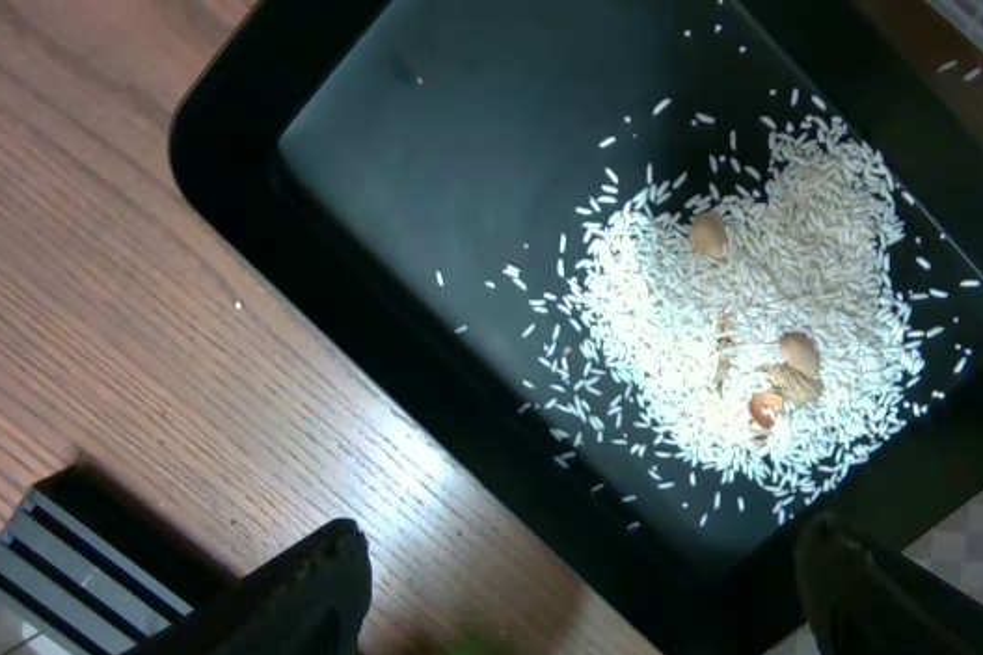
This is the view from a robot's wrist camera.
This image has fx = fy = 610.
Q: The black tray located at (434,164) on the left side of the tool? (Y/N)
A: Y
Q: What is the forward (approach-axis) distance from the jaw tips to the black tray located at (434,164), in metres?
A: Still 0.160 m.
